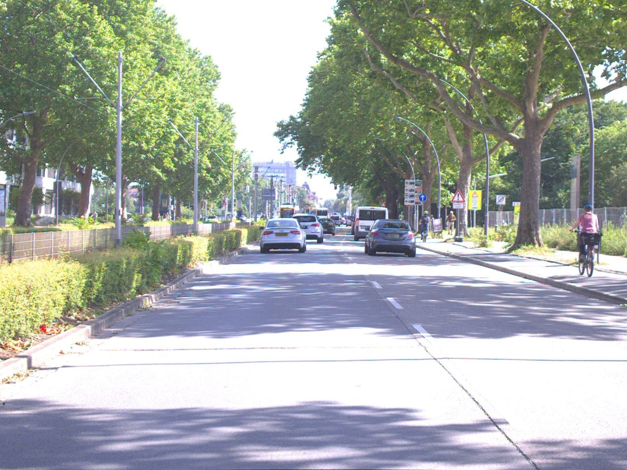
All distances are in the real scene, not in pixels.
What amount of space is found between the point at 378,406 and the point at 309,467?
2.65 meters

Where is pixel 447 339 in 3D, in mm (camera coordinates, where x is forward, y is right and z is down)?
(16854, 1686, 1303)

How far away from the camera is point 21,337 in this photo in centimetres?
1385

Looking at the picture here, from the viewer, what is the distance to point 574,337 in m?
17.8

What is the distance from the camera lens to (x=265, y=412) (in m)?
10.5

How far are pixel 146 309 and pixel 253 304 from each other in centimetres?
233

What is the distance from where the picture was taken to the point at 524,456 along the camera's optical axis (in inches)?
342

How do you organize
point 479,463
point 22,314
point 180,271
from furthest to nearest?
point 180,271 > point 22,314 > point 479,463

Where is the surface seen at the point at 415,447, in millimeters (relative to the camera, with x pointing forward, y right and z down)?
(8973, 680, 1410)

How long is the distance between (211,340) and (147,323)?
3.26 meters

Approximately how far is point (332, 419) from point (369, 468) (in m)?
1.90

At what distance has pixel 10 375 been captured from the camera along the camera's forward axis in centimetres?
1219

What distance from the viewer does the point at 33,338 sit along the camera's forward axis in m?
14.4

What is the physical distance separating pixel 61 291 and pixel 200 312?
5.61 meters

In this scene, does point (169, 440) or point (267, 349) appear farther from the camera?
point (267, 349)

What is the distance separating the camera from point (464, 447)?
9.03 m

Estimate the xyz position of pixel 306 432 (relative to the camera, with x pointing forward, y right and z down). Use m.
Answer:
(9.55, -0.05, 1.40)

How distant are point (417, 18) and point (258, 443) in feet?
143

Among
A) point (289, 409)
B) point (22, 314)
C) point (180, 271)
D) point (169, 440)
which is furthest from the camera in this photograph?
point (180, 271)

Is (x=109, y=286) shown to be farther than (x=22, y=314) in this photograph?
Yes

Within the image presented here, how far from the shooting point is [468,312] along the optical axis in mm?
21367

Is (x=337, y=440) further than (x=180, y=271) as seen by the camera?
No

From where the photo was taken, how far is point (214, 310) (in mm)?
21992
